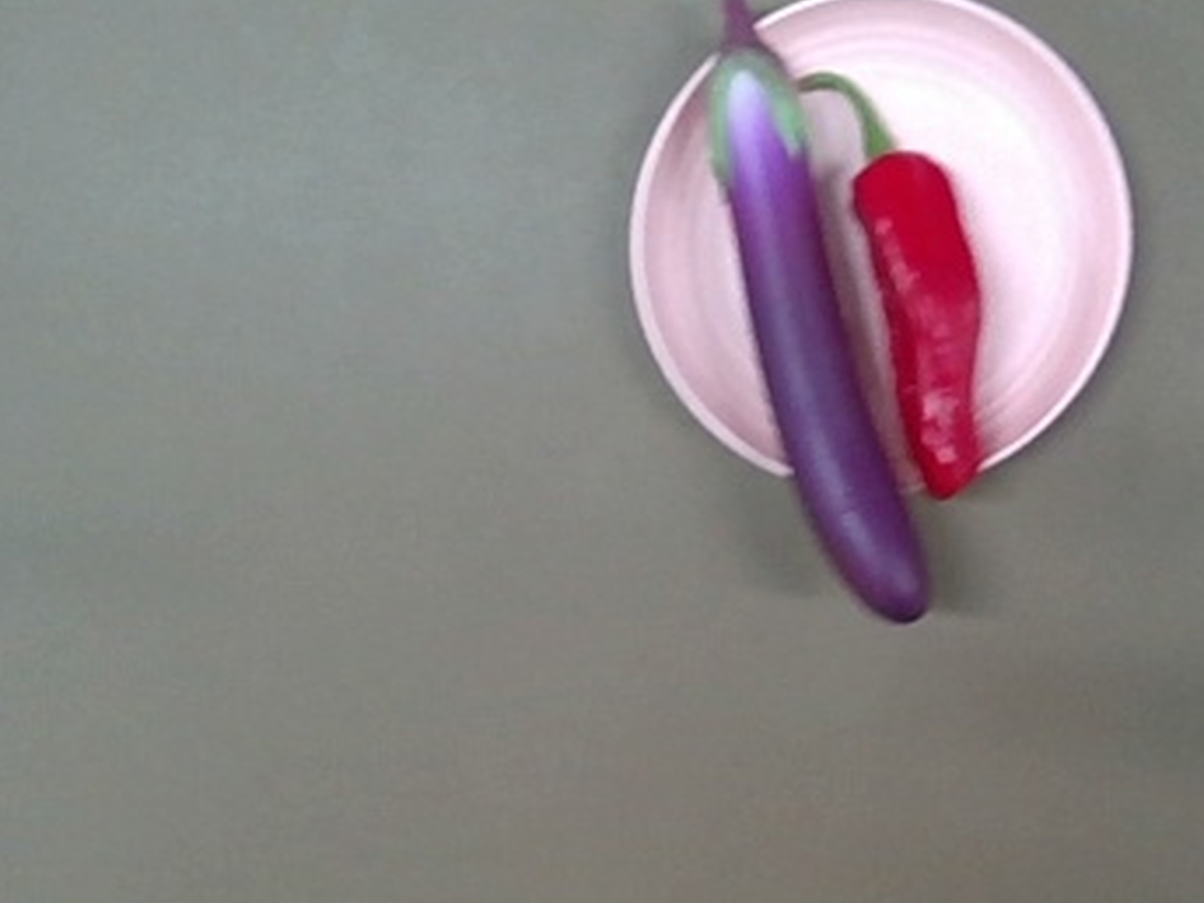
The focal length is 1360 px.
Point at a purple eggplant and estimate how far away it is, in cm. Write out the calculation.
Position in the image: (841, 467)
Edge pixels: (724, 29), (884, 614)
Span in the image = sqrt((884 - 724)**2 + (614 - 29)**2) = 606 px
Actual span ~ 23.2 cm
Depth = focal length * actual span / span in the image = 1360 * 23.2 / 606 = 52.1 cm
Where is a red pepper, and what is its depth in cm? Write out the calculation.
Position in the image: (904, 194)
Edge pixels: (865, 96), (977, 472)
Span in the image = sqrt((977 - 865)**2 + (472 - 96)**2) = 392 px
Actual span ~ 16.1 cm
Depth = focal length * actual span / span in the image = 1360 * 16.1 / 392 = 55.9 cm
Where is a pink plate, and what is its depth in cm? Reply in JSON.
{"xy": [974, 96], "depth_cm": 54.8}
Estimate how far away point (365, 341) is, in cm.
58.9
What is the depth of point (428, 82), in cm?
56.7
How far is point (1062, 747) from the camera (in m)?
0.60
